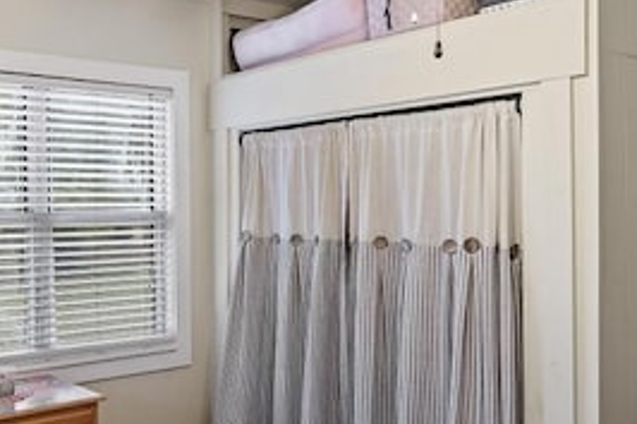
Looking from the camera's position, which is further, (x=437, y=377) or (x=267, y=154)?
(x=267, y=154)

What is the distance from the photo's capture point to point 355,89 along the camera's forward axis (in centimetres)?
304

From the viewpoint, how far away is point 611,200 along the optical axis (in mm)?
2497

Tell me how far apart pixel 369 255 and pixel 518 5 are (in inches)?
42.5

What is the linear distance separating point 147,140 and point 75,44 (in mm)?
589

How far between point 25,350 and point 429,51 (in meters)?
2.08

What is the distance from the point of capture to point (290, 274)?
133 inches

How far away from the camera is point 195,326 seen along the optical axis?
368cm

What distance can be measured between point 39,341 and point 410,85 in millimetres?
1909

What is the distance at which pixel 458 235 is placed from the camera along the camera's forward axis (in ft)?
9.10

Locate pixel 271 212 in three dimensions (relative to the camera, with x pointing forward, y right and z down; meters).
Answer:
(3.49, -0.24, 0.00)

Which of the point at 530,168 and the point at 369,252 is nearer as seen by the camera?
the point at 530,168

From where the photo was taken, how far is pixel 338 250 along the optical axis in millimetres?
3222

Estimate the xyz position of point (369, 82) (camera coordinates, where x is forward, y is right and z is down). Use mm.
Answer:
(2995, 181, -517)

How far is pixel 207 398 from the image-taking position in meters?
3.73

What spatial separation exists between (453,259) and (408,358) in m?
0.42

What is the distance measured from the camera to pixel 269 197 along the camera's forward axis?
350 cm

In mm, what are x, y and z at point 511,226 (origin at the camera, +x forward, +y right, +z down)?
(2677, 626, 46)

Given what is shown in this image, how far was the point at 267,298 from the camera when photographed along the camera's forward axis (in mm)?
3519

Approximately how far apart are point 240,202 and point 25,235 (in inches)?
42.6
